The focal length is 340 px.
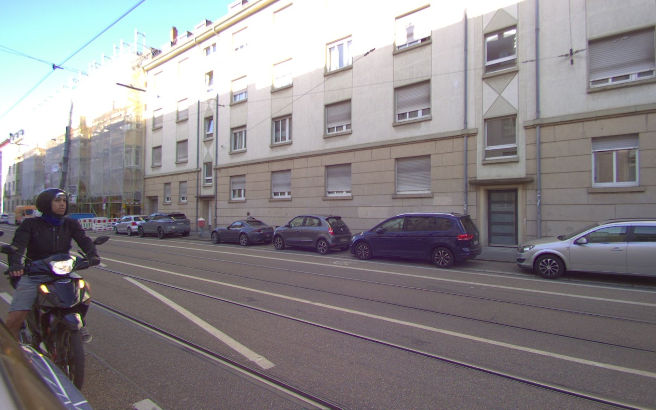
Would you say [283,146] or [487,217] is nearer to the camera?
[487,217]

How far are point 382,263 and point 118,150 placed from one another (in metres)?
28.8

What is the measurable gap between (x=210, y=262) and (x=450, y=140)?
10.4 m

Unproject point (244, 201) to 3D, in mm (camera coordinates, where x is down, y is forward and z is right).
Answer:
(-156, 22200, -5129)

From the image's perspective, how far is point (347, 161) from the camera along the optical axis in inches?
681

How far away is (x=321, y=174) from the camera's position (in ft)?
60.1

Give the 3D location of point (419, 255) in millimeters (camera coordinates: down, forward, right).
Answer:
(1583, 10728, 3024)

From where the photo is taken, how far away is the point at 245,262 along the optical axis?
10537 mm

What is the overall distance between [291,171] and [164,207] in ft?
48.6

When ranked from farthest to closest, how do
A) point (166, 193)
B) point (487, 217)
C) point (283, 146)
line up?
point (166, 193) > point (283, 146) > point (487, 217)

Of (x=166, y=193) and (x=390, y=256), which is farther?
(x=166, y=193)

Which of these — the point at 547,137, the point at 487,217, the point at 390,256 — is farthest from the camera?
the point at 487,217

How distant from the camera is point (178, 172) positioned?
27357mm

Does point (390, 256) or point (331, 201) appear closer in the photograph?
point (390, 256)

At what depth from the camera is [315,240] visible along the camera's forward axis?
13.6 metres

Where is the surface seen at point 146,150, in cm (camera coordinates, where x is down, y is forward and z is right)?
(-471, 3124, -1621)

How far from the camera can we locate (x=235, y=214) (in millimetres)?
22790

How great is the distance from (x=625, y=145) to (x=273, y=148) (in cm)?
1612

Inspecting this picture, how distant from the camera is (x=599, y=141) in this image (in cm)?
1131

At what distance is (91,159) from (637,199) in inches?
1616

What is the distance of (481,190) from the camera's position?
1336cm

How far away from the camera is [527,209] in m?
12.4

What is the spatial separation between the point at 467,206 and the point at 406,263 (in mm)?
4203
